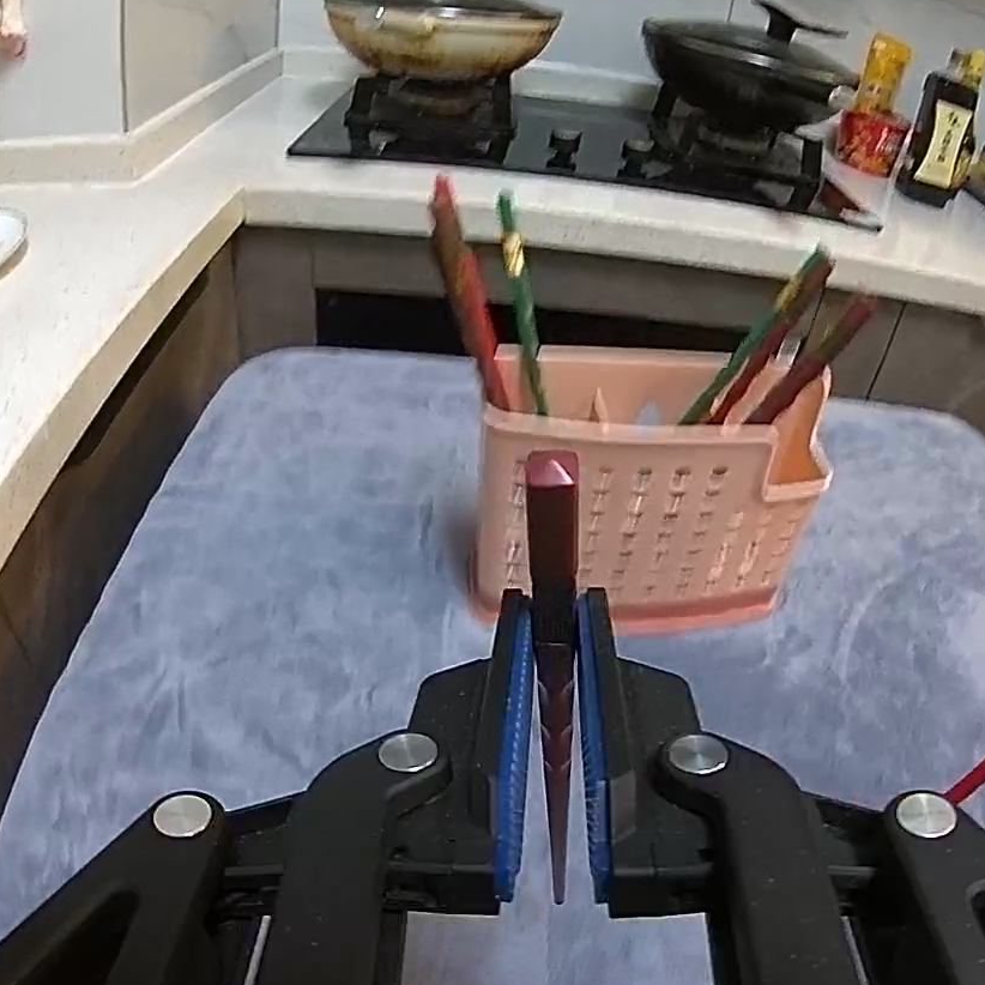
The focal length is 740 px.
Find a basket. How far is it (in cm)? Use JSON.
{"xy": [694, 518], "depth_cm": 36.3}
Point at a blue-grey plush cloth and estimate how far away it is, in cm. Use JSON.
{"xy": [267, 626], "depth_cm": 38.0}
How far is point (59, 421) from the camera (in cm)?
39.8
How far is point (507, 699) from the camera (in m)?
0.093
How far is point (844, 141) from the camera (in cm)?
114.8
